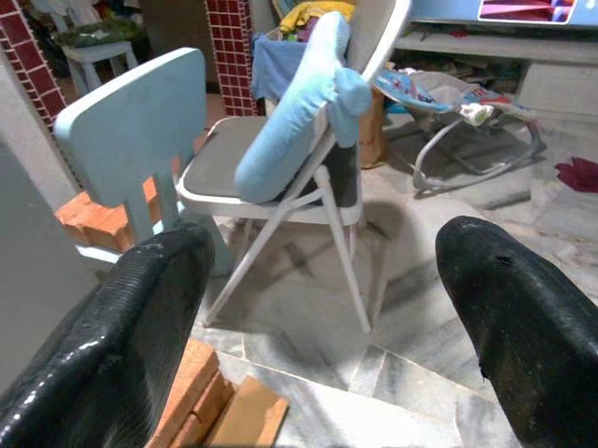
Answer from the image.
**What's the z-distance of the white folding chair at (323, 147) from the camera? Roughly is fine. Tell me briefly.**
Roughly 0.59 m.

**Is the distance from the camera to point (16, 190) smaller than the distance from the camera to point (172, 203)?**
Yes

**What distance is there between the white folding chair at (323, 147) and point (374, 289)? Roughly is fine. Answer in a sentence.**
They're about 0.58 m apart.

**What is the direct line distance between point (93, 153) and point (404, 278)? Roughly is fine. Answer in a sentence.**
It's about 0.83 m.

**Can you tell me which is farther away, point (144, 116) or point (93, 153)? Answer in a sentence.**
That would be point (144, 116).

